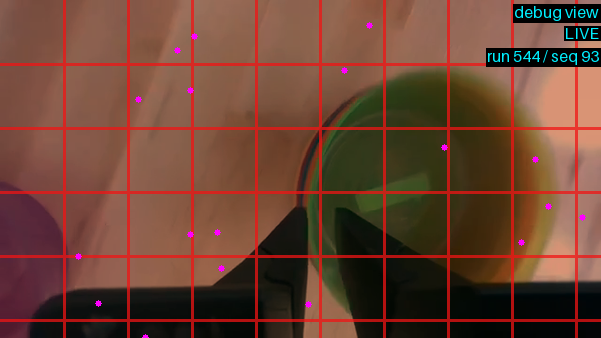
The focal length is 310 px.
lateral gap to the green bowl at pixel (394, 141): right 4.1 cm
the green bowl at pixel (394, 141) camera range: 16.8 cm
